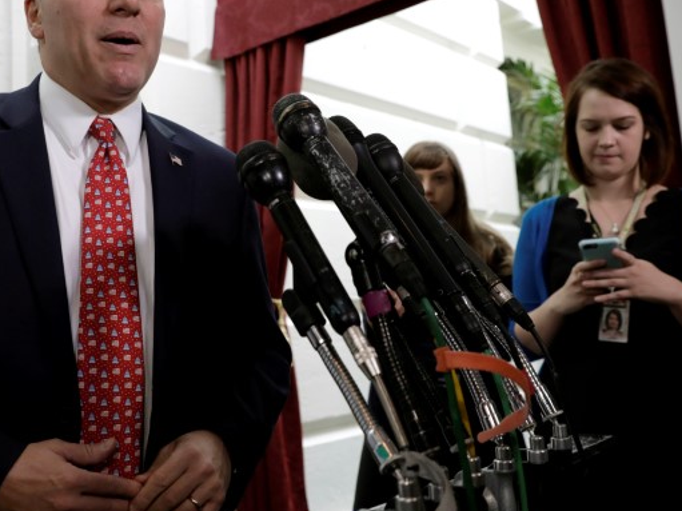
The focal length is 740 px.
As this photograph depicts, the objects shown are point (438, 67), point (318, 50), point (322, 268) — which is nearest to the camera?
point (322, 268)

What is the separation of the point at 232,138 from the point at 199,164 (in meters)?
2.12

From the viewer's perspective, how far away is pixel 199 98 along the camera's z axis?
10.4 feet

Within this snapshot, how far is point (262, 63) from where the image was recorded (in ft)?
10.1

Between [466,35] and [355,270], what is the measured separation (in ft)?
13.9

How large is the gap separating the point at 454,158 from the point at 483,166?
2360 mm

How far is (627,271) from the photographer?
4.25 feet

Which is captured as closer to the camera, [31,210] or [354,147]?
[354,147]

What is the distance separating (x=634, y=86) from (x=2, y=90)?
2.30 meters

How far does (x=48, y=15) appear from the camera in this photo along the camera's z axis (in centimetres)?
107

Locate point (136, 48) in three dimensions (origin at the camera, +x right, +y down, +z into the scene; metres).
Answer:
(-0.30, -0.30, 1.05)

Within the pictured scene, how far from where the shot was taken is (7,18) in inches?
110

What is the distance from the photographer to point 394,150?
75 cm

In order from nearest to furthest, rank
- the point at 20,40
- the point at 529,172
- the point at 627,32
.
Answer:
the point at 627,32 → the point at 20,40 → the point at 529,172

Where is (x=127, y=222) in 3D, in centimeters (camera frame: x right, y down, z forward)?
(-29, -5, 99)

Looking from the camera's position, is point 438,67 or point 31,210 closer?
point 31,210

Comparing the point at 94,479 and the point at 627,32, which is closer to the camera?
the point at 94,479

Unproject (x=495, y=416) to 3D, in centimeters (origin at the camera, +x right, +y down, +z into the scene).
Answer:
(12, 13, 61)

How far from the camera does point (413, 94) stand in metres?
4.12

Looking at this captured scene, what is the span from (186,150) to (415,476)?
0.74 meters

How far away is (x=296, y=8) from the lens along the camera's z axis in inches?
115

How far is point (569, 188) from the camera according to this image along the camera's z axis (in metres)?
6.47

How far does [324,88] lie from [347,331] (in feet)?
10.4
